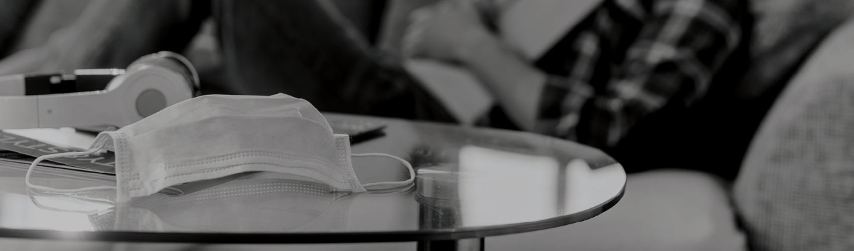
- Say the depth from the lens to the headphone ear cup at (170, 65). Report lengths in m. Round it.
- about 0.98 meters
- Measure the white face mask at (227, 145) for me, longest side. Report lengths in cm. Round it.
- about 26 centimeters
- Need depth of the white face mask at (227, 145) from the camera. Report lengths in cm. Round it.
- about 81 centimeters
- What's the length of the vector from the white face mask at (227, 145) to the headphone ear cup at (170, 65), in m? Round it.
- about 0.20 meters
